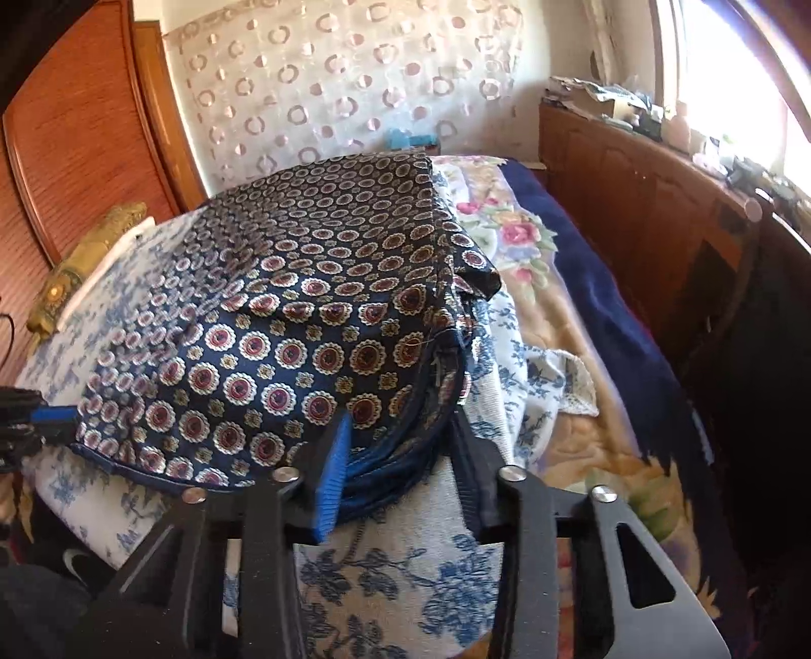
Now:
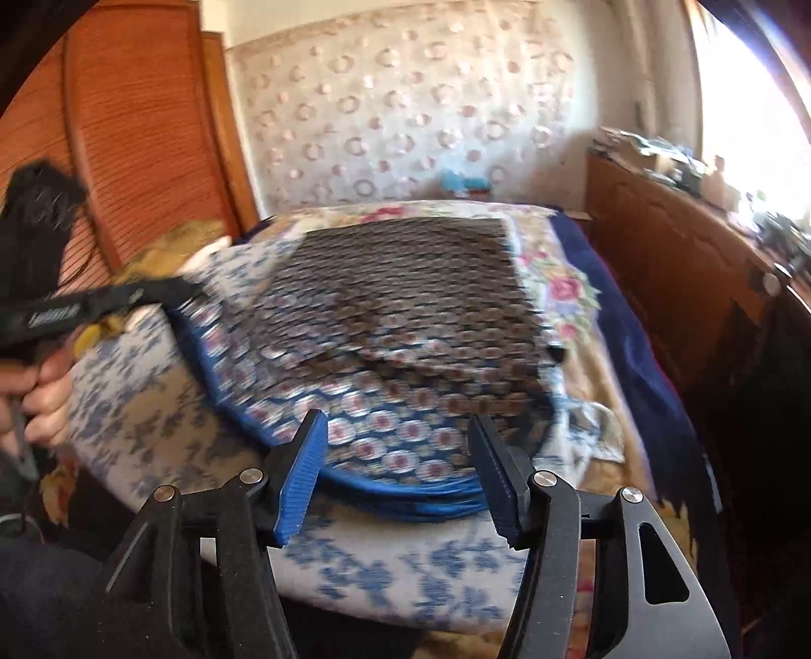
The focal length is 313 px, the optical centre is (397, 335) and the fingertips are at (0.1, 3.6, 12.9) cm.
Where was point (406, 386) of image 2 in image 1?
[270, 339]
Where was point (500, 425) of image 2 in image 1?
[387, 382]
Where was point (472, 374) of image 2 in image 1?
[352, 314]
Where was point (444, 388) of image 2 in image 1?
[319, 336]
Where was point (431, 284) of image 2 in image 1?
[331, 221]
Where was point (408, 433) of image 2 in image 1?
[268, 404]
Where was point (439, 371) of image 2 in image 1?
[311, 314]
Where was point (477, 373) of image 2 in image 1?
[359, 311]
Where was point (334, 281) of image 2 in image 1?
[233, 235]
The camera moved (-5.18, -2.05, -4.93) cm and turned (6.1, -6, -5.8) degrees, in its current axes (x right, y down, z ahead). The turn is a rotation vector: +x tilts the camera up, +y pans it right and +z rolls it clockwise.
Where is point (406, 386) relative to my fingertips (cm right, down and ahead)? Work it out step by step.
Match in image 1: (270, 339)
Lens distortion: small
Without the rotation = (270, 339) rotated by (-6.1, 6, 5.8) degrees = (305, 361)
Parallax in x = 305 - 406 = -101 px
Pixels from centre = 305 - 397 = -92 px
Depth = (focal length * move right - pixels from centre * move ahead) / parallax = (313 * (-5.18) - (-92) * (-4.93)) / (-101) = (-1621.34 - 453.56) / (-101) = -2074.9 / (-101) = 20.5 cm
Right of the camera = (x - centre x) * depth / focal length = (406 - 397) * 20.5 / 313 = 0.6 cm
Down from the camera = (y - centre y) * depth / focal length = (386 - 335) * 20.5 / 313 = 3.3 cm
From the fingertips = (right, down, depth) - fingertips = (0.6, 3.3, 20.5) - (0.1, 3.6, 12.9) = (0.5, -0.3, 7.6) cm
If I closed now, would that point be between the fingertips? no
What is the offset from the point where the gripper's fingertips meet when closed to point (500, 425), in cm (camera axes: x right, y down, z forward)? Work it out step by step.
Match in image 1: (387, 382)
Lens distortion: too large to triangulate
Depth by eye ≈ 16.9 cm
Right of the camera ≈ 5.9 cm
Down from the camera ≈ 5.2 cm
From the fingertips = (right, down, depth) - fingertips = (5.9, 5.2, 16.9) - (0.1, 3.6, 12.9) = (5.8, 1.6, 4.0) cm
If I closed now, would that point be between the fingertips? no
